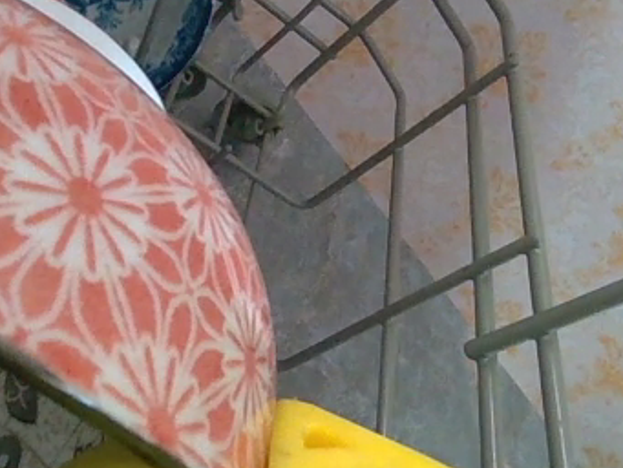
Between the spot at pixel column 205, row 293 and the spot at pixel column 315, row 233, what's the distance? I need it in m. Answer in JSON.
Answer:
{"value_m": 0.333}
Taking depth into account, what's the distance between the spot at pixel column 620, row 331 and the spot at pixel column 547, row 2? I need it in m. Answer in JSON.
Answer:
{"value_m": 0.219}
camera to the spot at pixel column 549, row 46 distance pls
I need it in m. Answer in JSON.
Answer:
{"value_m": 0.426}
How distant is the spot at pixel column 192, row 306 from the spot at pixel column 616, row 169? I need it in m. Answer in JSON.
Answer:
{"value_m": 0.424}
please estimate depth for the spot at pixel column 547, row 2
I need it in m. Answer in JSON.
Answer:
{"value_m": 0.416}
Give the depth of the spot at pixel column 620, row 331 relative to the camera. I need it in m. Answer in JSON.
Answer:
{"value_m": 0.486}
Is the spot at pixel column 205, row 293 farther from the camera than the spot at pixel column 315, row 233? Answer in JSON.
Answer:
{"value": false}
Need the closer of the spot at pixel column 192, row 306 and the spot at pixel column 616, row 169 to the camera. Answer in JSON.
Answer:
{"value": "spot at pixel column 192, row 306"}
